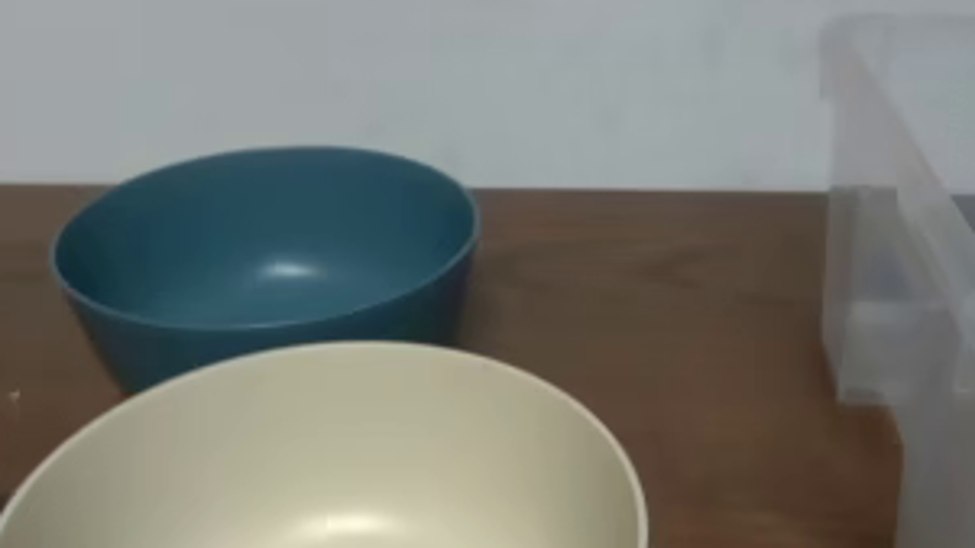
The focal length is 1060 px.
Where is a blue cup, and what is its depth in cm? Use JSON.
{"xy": [286, 244], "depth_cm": 48.2}
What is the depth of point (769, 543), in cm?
35.3
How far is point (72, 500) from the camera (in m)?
0.285
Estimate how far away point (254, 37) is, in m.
0.561
